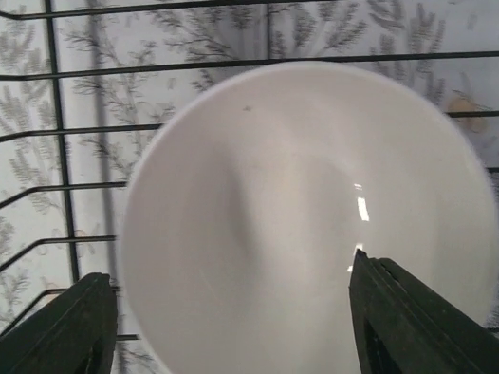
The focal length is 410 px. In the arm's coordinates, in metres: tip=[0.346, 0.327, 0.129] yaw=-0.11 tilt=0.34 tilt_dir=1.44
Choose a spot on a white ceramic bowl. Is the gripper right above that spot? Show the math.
White ceramic bowl: pixel (309, 164)
Where the gripper would land: (233, 194)
Offset right in the picture ≈ 0.038 m
Offset up in the picture ≈ 0.014 m
Picture right, in the arm's axes = (cos(yaw), sin(yaw)) = (cos(-0.11), sin(-0.11)) = (0.994, -0.110)
Picture up, in the arm's axes = (-sin(yaw), cos(yaw)) = (0.110, 0.994)
Move = offset right * picture right + offset up * picture up = 0.038 * (0.994, -0.110) + 0.014 * (0.110, 0.994) = (0.039, 0.010) m
Goal = tip + move = (0.346, 0.327) + (0.039, 0.010) = (0.385, 0.337) m
Distance to move = sqrt(0.039^2 + 0.010^2) = 0.040 m
Lined up (within 0.02 m)? 0.040 >= 0.02, so no
